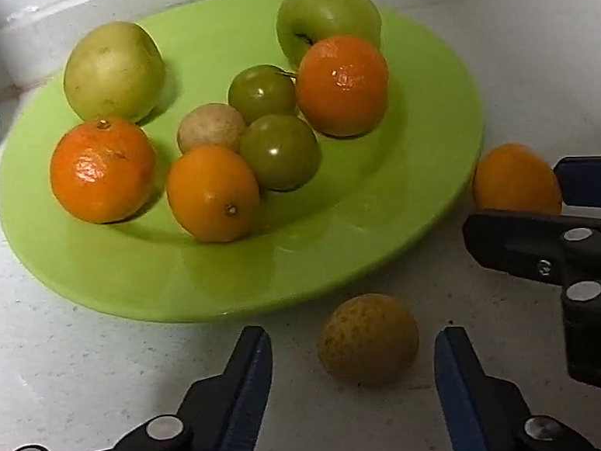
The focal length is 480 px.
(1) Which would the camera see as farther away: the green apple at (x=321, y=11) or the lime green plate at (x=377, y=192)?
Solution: green apple
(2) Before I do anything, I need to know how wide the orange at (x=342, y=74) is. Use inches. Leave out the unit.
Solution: 1.4
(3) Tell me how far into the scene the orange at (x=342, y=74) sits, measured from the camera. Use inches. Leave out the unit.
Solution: 6.9
